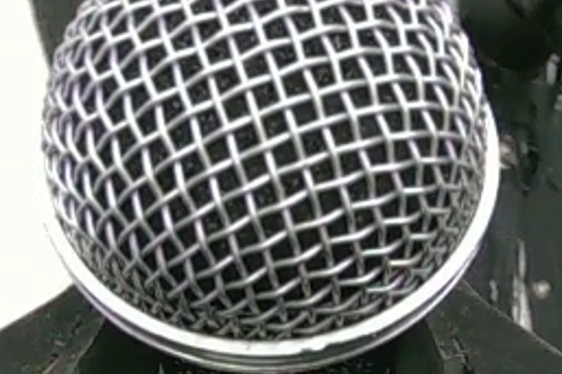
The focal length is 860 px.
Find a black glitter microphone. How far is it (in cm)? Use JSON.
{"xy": [272, 141], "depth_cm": 9.0}
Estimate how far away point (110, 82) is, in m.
0.096
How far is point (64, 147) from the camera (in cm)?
10.0
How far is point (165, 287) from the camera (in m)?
0.096
